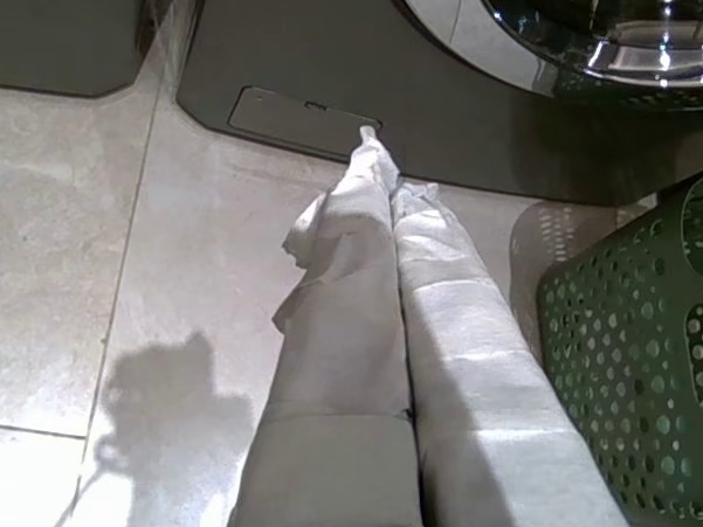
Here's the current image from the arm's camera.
pixel 264,23 distance to camera: 715 mm
pixel 601,139 depth: 901 mm
Euclidean pixel 491,210–pixel 414,157: 171 mm
depth reading for pixel 414,157: 966 mm
closer one (pixel 491,210, pixel 406,60): pixel 406,60
depth at pixel 153,482: 846 mm
pixel 406,60 → pixel 153,482 length: 528 mm
range to pixel 652,347: 803 mm
